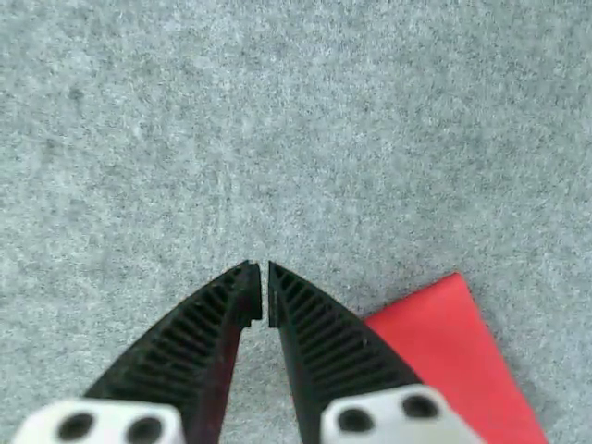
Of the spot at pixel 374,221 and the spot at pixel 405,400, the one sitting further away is the spot at pixel 374,221.
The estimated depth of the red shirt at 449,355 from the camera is 279 millimeters.
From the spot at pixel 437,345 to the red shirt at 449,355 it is 12 millimeters.
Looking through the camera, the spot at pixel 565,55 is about 245 millimeters away.
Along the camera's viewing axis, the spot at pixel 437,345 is 276 millimeters out.
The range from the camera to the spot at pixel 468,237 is 271 millimeters.
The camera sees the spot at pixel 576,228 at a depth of 276 millimeters.
